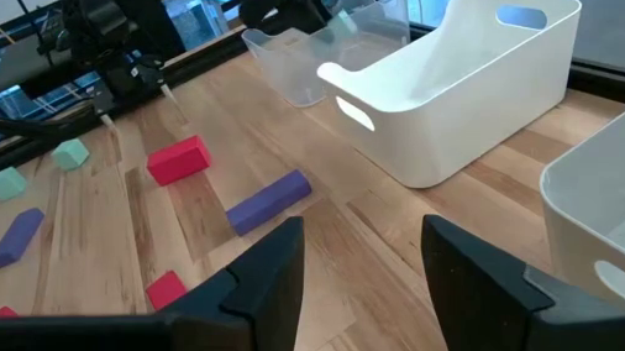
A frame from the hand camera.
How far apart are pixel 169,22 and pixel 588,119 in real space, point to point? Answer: About 38.9 in, straight-line.
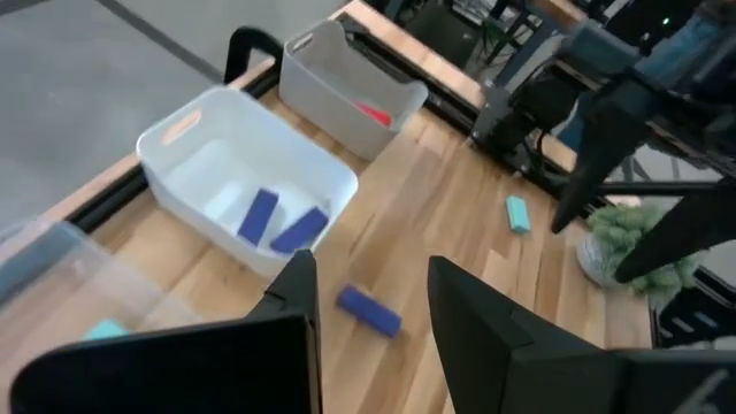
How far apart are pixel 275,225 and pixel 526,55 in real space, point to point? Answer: About 57.8 in, straight-line.
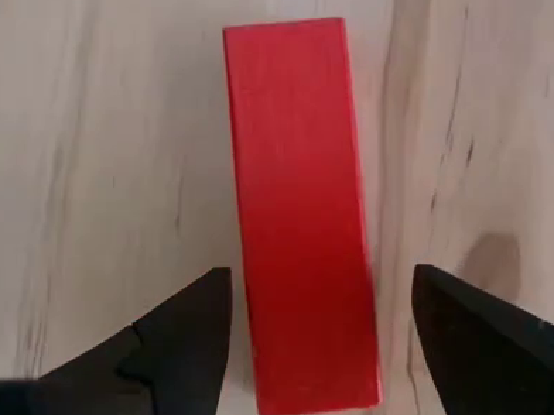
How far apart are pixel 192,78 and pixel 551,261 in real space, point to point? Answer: About 4.1 in, straight-line.
